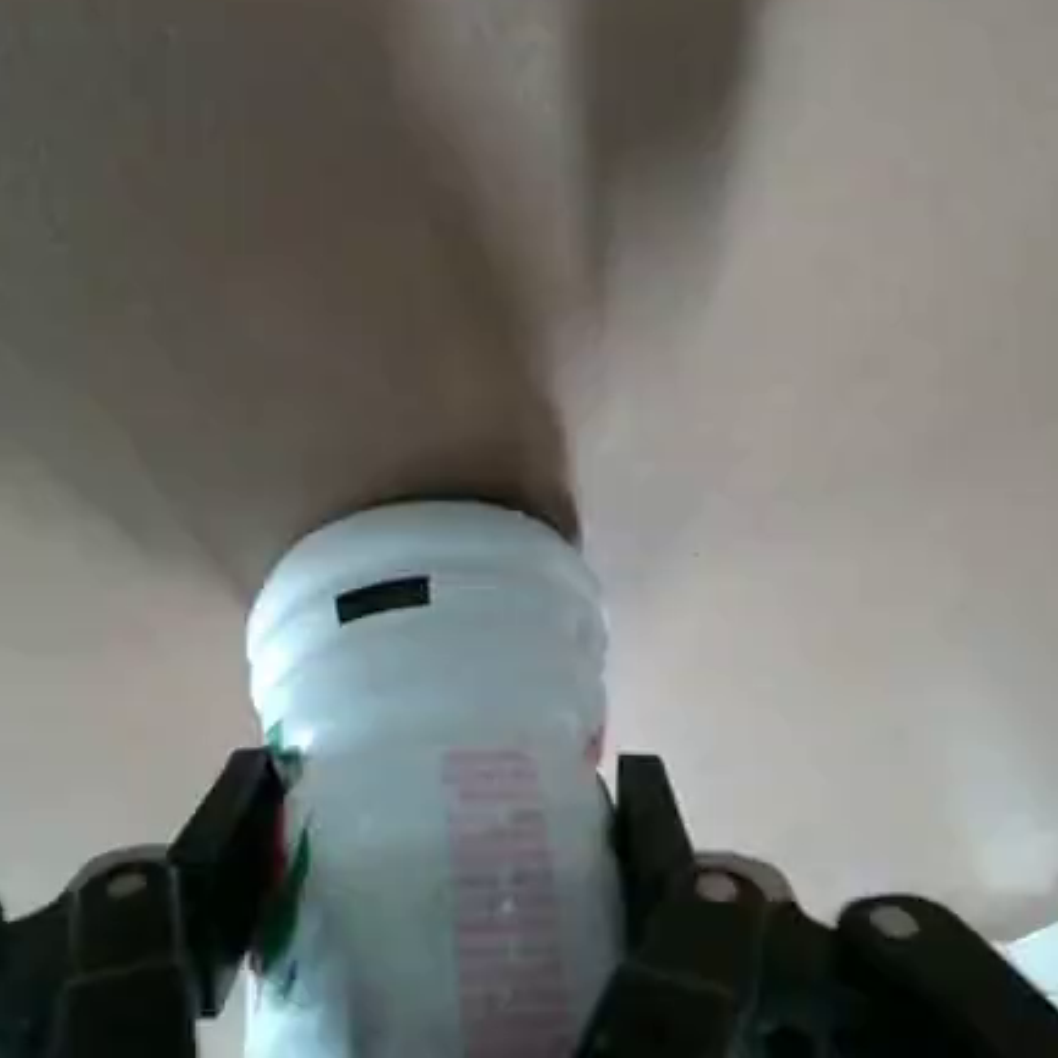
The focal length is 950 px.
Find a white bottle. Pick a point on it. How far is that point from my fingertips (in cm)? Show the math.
Where the fingertips would meet: at (452, 792), depth ≈ 15.6 cm
White bottle: at (426, 636), depth ≈ 13.7 cm
Forward = object depth − fingertip depth = 13.7 − 15.6 = -1.9 cm
Right of the fingertips ≈ -0.3 cm
Down from the fingertips ≈ -2.9 cm
Straight-line distance = √(forward² + right² + down²) = √((-1.9)² + (-0.3)² + (-2.9)²) = 3.5 cm
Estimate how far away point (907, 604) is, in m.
0.215
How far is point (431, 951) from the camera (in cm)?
11.2
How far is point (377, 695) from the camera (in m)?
0.133
